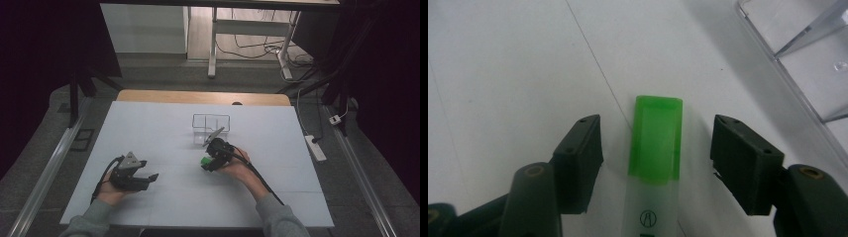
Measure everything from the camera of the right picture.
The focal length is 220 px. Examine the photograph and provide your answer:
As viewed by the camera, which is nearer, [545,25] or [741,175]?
[741,175]

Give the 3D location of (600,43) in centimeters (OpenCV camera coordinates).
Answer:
(-2.2, -4.5, 12.9)

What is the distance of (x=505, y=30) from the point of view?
133 mm

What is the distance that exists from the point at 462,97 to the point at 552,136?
0.199 feet

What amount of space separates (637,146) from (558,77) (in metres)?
0.064

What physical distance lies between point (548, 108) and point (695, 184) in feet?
0.293

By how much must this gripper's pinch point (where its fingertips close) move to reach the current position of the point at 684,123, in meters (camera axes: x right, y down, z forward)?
(0.016, -0.004, 0.003)

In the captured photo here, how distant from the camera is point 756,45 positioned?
0.124 metres

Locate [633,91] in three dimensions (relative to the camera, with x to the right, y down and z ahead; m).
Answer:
(-0.002, -0.015, 0.121)

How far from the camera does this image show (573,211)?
0.070m

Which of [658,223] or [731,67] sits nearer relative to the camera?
[658,223]

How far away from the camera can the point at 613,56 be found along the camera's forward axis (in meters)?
0.126

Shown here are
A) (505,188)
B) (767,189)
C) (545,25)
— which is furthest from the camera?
(545,25)

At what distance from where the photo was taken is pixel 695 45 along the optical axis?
0.125m

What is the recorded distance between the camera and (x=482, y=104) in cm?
12.3

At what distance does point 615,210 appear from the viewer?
0.108 m

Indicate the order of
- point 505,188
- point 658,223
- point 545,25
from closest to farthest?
point 658,223
point 505,188
point 545,25

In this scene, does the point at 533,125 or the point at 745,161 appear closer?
the point at 745,161

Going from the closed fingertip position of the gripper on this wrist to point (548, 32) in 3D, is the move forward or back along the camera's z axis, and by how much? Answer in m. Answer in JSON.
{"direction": "forward", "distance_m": 0.019}

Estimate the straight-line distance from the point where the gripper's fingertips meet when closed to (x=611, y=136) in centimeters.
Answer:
2.3

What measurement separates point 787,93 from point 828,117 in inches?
0.91

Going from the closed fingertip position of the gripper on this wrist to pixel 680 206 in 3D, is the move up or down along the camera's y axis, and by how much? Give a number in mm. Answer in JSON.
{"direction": "down", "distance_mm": 37}

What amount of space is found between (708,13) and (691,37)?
0.066 feet

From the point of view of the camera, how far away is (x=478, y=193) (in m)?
0.113

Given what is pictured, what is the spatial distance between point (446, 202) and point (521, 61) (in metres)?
0.086

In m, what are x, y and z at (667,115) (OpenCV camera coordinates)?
(0.014, -0.002, 0.102)

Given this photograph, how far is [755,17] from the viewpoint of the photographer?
4.98 inches
